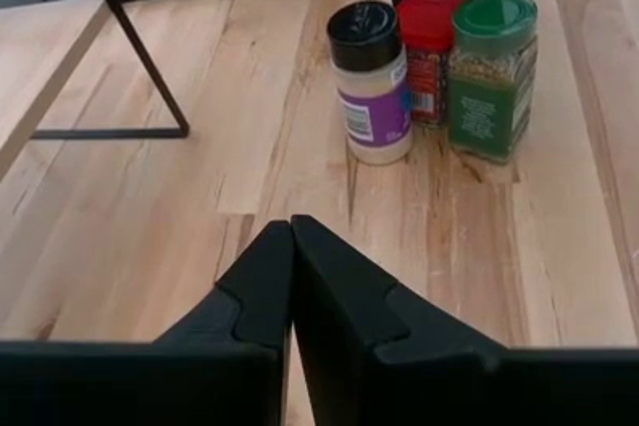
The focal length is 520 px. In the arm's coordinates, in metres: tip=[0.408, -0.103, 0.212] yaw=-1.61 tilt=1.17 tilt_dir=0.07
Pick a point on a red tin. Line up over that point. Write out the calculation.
Red tin: pixel (433, 45)
Where the gripper would land: below the picture
Error right in the picture: about 0.086 m
Error up in the picture: about 0.233 m
Picture right, in the arm's axes = (cos(yaw), sin(yaw)) = (cos(-1.61), sin(-1.61)) = (-0.039, -0.999)
Picture up, in the arm's axes = (-sin(yaw), cos(yaw)) = (0.999, -0.039)
Move = error right * picture right + error up * picture up = 0.086 * (-0.039, -0.999) + 0.233 * (0.999, -0.039) = (0.229, -0.095) m
Goal = tip + move = (0.408, -0.103) + (0.229, -0.095) = (0.637, -0.198) m
Distance to move = sqrt(0.229^2 + (-0.095)^2) = 0.248 m
Lined up to begin with (within 0.02 m)? 0.248 >= 0.02, so no
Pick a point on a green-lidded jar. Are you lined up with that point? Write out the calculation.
Green-lidded jar: pixel (489, 71)
Where the gripper would land: below the picture
Error right in the picture: about 0.106 m
Error up in the picture: about 0.185 m
Picture right, in the arm's axes = (cos(yaw), sin(yaw)) = (cos(-1.61), sin(-1.61)) = (-0.039, -0.999)
Picture up, in the arm's axes = (-sin(yaw), cos(yaw)) = (0.999, -0.039)
Move = error right * picture right + error up * picture up = 0.106 * (-0.039, -0.999) + 0.185 * (0.999, -0.039) = (0.181, -0.113) m
Goal = tip + move = (0.408, -0.103) + (0.181, -0.113) = (0.589, -0.216) m
Distance to move = sqrt(0.181^2 + (-0.113)^2) = 0.213 m
Lined up (within 0.02 m)? 0.213 >= 0.02, so no
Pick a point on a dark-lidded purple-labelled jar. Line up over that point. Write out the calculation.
Dark-lidded purple-labelled jar: pixel (373, 79)
Where the gripper would land: below the picture
Error right in the picture: about 0.042 m
Error up in the picture: about 0.205 m
Picture right, in the arm's axes = (cos(yaw), sin(yaw)) = (cos(-1.61), sin(-1.61)) = (-0.039, -0.999)
Picture up, in the arm's axes = (-sin(yaw), cos(yaw)) = (0.999, -0.039)
Move = error right * picture right + error up * picture up = 0.042 * (-0.039, -0.999) + 0.205 * (0.999, -0.039) = (0.203, -0.050) m
Goal = tip + move = (0.408, -0.103) + (0.203, -0.050) = (0.611, -0.153) m
Distance to move = sqrt(0.203^2 + (-0.050)^2) = 0.209 m
Lined up to begin with (within 0.02 m)? 0.209 >= 0.02, so no
